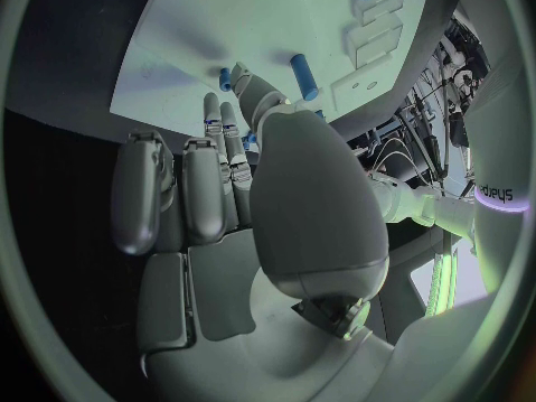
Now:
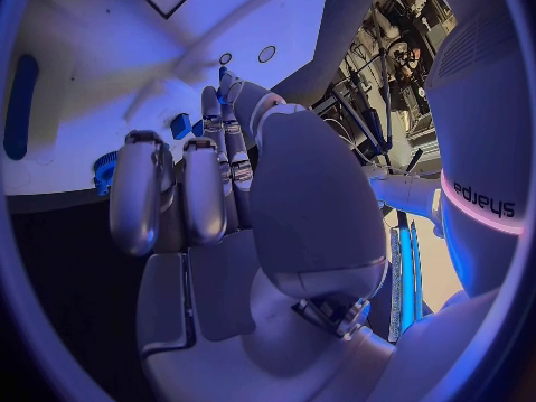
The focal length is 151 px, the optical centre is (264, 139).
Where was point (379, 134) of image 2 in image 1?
[437, 161]
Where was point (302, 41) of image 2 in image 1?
[388, 79]
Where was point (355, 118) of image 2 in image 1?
[418, 143]
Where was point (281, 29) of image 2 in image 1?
[381, 74]
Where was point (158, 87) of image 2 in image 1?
[321, 92]
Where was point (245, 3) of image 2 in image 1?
[371, 62]
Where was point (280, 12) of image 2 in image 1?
[384, 67]
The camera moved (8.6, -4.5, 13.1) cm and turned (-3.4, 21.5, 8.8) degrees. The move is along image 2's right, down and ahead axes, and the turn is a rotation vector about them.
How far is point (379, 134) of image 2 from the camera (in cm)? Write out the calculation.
In image 1: (437, 161)
Lens distortion: too large to triangulate
Estimated depth: about 63.1 cm
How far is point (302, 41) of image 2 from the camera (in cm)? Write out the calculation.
In image 1: (388, 79)
Lens distortion: too large to triangulate
Estimated depth: about 18.5 cm
